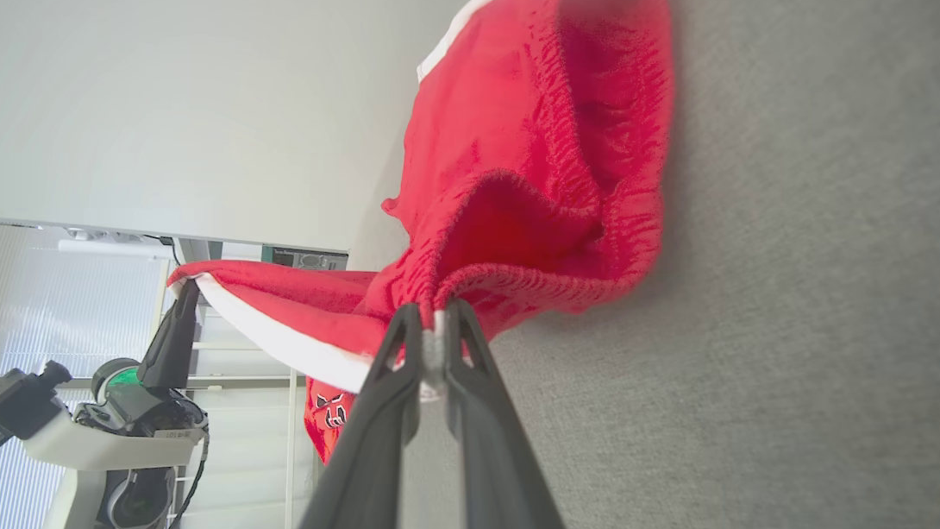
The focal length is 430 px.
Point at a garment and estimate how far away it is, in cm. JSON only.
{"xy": [526, 206], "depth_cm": 14.1}
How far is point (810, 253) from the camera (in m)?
0.098
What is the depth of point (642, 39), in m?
0.151
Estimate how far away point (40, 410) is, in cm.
24.8
